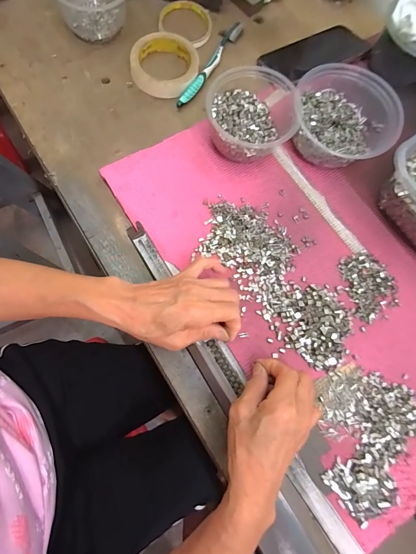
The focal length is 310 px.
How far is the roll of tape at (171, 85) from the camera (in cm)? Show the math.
Opposite edges: (130, 65), (199, 65)
True size across the view: about 10.2 cm
Apparent size = 199 - 130 = 69 px
Distance = focal length * true size / apparent size = 310 * 10.2 / 69 = 45.8 cm
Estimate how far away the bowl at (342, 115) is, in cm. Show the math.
Opposite edges: (298, 115), (404, 115)
True size across the view: about 13.9 cm
Apparent size = 404 - 298 = 106 px
Distance = focal length * true size / apparent size = 310 * 13.9 / 106 = 40.7 cm
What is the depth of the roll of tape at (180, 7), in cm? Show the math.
Opposite edges: (161, 10), (211, 33)
True size across the view: about 8.7 cm
Apparent size = sqrt((211 - 161)^2 + (33 - 10)^2) = 55 px
Distance = focal length * true size / apparent size = 310 * 8.7 / 55 = 49.0 cm
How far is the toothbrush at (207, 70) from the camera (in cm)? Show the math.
Opposite edges: (240, 23), (178, 107)
True size across the view: about 15.6 cm
Apparent size = sqrt((240 - 178)^2 + (107 - 23)^2) = 104 px
Distance = focal length * true size / apparent size = 310 * 15.6 / 104 = 46.5 cm
